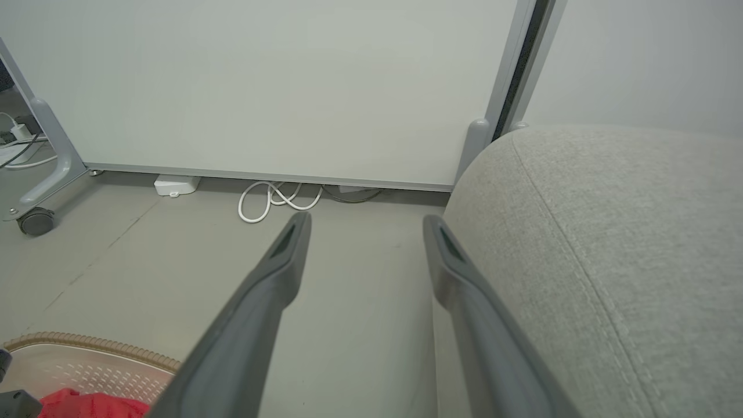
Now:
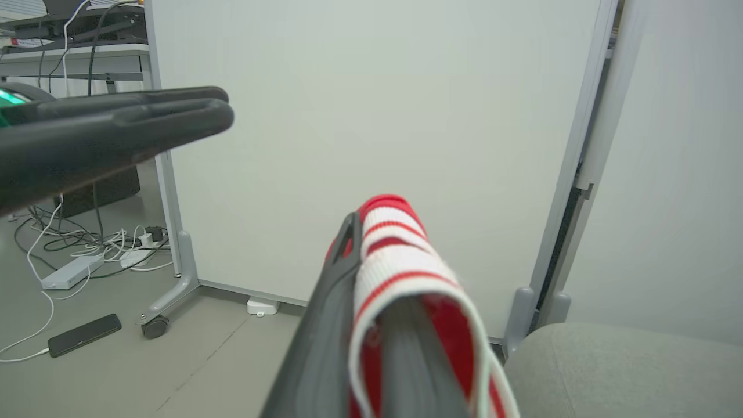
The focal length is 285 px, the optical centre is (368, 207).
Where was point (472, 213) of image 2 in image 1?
[416, 14]
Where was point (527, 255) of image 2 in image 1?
[485, 74]
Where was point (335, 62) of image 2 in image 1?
out of view
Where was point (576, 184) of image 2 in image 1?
out of view
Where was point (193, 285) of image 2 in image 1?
[78, 170]
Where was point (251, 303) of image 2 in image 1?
[159, 183]
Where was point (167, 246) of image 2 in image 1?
[50, 137]
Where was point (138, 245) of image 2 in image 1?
[11, 140]
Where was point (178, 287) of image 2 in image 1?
[57, 173]
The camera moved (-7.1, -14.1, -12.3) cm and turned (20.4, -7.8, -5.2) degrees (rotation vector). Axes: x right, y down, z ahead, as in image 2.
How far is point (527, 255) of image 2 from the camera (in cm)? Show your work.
Same point in image 1: (485, 74)
Lens distortion: small
Corrected for the turn = (485, 74) rotated by (-20.4, 7.8, 5.2) degrees = (527, 191)
Shift in y = 191 - 255 = -64 px
Pixels from centre = 191 - 207 = -16 px
Depth = (focal length * move down - pixels from centre * move ahead) / shift = (285 * (-14.1) - (-16) * (-12.3)) / (-64) = (-4018.5 - 196.8) / (-64) = -4215.3 / (-64) = 65.9 cm
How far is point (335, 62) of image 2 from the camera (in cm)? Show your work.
Same point in image 1: out of view, so can't triangulate
Depth ≈ 60.7 cm
